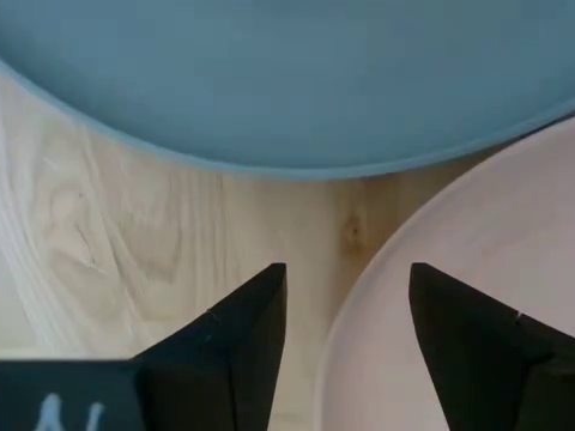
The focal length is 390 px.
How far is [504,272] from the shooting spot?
121 millimetres

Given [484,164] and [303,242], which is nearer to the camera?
[484,164]

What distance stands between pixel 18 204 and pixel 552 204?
0.587ft

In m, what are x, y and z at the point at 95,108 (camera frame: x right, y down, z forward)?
(-0.057, -0.032, 0.119)

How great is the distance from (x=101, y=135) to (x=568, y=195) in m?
0.147

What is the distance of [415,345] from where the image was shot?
13.3cm

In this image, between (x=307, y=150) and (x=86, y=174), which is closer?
(x=307, y=150)

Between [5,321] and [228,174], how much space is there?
11.5 cm

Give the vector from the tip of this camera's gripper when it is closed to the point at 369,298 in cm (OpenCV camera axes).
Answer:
(1.0, 0.7, 1.7)

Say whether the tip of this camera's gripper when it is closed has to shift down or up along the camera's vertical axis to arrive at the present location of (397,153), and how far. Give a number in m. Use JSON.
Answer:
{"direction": "up", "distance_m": 0.038}

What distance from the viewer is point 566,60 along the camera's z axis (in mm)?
93

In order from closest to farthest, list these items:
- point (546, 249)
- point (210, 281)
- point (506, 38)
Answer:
point (506, 38)
point (546, 249)
point (210, 281)

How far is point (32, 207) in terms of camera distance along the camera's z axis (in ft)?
0.472

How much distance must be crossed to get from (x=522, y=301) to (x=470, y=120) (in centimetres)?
6.4

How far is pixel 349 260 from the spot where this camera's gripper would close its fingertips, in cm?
2.2

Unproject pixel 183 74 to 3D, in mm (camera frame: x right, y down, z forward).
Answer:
(-30, -42, 117)

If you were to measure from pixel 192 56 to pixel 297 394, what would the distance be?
125 millimetres

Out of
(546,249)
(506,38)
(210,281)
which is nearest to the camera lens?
(506,38)

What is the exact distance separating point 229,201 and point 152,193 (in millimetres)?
27

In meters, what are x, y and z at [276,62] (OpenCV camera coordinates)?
(-0.003, -0.044, 0.112)

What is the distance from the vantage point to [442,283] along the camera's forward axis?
0.088 m

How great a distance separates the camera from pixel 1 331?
6.45 inches

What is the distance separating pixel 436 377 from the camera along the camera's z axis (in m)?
0.087

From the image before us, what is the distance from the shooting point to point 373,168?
10.9 cm

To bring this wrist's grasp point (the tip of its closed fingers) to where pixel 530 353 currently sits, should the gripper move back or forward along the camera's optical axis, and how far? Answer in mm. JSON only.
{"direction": "back", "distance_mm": 51}

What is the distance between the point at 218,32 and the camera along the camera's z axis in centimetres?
11.3

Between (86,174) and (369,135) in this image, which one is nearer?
(369,135)
